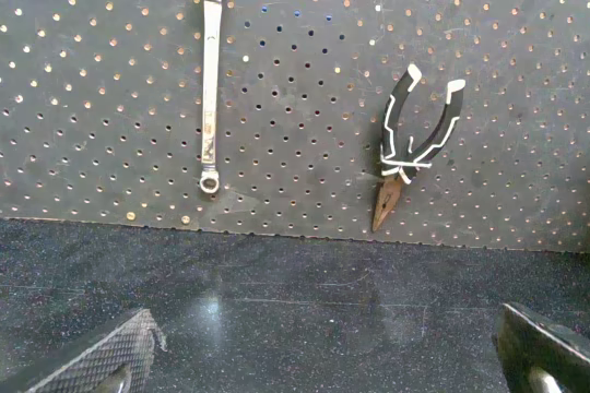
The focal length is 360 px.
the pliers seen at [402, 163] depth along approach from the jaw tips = 8.5 inches
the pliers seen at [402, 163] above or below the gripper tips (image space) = Above
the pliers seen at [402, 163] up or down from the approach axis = Down
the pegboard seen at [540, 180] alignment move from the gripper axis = Right by 8.5 inches and down by 2.9 inches
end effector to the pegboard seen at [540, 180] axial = 11.0 inches
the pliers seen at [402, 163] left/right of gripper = Right
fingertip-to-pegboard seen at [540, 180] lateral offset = Right by 8.5 inches
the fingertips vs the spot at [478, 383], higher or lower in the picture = Higher
